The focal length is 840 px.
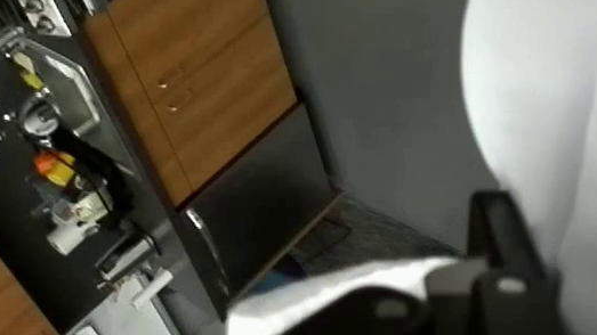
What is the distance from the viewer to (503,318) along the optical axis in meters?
0.115

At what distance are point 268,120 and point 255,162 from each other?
0.616 ft

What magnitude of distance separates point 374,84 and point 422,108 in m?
0.221

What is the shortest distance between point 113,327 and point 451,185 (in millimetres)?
2094

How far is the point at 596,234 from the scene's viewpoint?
14.2 centimetres

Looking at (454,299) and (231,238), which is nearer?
(454,299)

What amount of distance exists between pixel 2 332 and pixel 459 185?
5.783 ft

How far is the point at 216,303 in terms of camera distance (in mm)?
3628

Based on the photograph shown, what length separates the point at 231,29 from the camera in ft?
10.232

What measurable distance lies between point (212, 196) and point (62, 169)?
58.1 cm

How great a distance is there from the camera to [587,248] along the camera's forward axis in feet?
0.463

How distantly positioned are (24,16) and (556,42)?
2.674 m

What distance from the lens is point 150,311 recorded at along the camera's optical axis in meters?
4.513

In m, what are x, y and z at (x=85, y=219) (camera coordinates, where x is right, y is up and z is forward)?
(-0.849, -0.208, 3.464)

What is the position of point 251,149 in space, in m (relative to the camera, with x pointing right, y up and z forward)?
(-0.185, 0.073, 3.439)

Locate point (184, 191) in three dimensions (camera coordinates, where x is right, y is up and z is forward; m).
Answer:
(-0.429, -0.093, 3.250)

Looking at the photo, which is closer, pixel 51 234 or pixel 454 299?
pixel 454 299

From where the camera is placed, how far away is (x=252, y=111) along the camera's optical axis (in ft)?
10.987

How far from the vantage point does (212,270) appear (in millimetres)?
3555

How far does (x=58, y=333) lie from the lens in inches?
139.64
